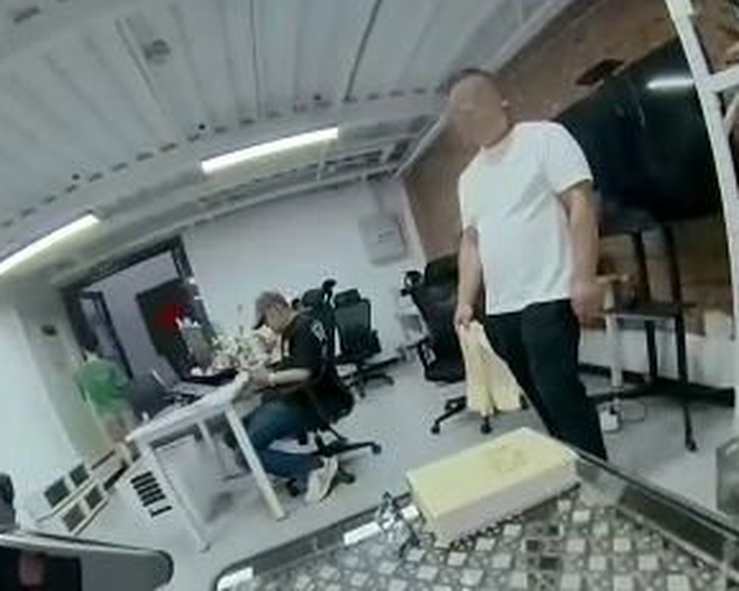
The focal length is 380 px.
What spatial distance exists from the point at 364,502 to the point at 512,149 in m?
1.688

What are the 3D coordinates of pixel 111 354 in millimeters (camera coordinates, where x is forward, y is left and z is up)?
(4662, 3353, -557)

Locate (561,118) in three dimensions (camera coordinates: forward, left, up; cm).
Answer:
(190.8, -94.0, 97.0)

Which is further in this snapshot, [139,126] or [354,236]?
[354,236]

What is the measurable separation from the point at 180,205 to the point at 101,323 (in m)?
1.851

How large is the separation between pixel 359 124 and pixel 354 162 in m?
1.066

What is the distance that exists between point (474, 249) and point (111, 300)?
4878 millimetres

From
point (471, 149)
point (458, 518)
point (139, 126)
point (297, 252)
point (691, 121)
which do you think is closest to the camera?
point (458, 518)

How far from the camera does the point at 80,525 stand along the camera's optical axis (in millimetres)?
2612

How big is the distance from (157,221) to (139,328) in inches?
54.57

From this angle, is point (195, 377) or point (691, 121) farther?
point (195, 377)

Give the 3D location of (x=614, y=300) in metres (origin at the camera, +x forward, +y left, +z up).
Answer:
(1.904, -1.324, 0.043)

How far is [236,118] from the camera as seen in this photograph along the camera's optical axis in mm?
3355

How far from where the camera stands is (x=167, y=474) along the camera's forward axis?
180.5cm

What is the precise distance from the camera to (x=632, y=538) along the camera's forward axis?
30.1 centimetres

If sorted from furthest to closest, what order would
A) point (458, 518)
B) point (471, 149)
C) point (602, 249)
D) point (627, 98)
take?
point (471, 149) > point (602, 249) > point (627, 98) > point (458, 518)

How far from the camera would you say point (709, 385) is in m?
1.591

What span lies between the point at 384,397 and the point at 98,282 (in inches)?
155.21

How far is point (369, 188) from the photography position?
5120 mm

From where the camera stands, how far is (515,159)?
125.7cm

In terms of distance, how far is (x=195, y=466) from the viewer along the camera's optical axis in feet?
7.852

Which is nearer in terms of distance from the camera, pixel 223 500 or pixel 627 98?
pixel 627 98

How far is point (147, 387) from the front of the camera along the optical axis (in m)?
2.135
